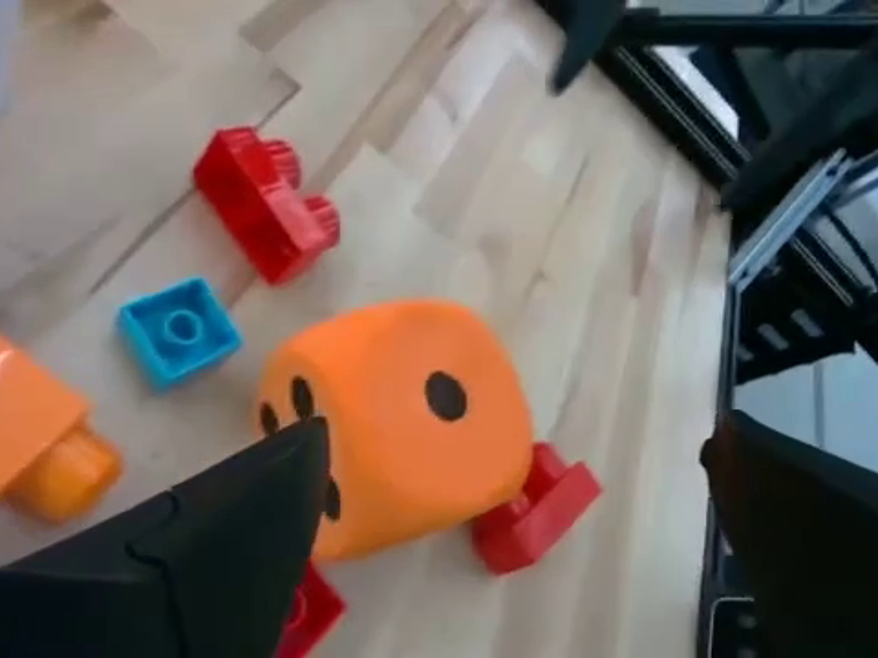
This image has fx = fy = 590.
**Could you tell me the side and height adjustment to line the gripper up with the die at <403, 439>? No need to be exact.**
About 29 mm left and 40 mm down.

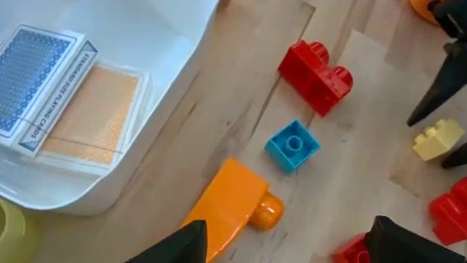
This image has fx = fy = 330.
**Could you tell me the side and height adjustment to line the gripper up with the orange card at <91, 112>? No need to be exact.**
About 133 mm left and 16 mm up.

